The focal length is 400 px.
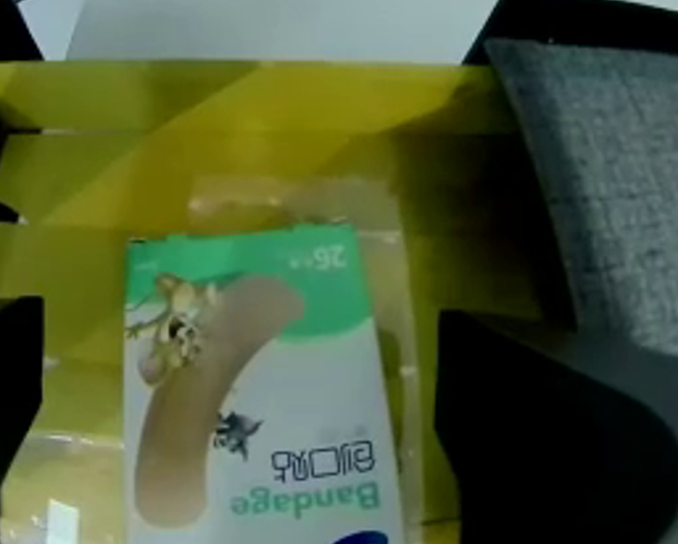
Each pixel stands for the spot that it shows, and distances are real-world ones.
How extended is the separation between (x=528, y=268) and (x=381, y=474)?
0.083m

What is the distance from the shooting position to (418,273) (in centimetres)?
14.3

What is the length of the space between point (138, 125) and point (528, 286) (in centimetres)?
15.7

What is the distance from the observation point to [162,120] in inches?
5.19

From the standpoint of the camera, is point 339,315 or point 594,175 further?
point 339,315

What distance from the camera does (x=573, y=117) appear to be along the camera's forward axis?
10.4 cm

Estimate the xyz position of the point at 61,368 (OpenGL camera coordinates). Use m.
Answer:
(-0.087, -0.038, -0.118)

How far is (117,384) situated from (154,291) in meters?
0.033

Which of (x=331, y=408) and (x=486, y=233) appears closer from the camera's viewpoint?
(x=331, y=408)

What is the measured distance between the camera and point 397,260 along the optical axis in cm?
14.3

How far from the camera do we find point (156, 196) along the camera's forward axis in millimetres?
134

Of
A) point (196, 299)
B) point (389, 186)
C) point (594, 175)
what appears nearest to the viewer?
point (594, 175)

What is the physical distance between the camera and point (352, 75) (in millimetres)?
117

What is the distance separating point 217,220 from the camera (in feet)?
0.450

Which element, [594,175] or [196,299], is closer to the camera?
[594,175]

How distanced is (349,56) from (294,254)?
0.351 ft

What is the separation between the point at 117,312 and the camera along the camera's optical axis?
4.91 inches

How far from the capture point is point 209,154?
141 millimetres

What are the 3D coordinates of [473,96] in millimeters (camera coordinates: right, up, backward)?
(50, 57, -132)

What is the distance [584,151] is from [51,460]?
17.9cm

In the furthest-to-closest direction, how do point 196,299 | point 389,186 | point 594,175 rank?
point 389,186
point 196,299
point 594,175

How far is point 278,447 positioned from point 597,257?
3.79 inches

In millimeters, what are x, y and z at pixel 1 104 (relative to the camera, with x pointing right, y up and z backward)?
(-130, 56, -109)
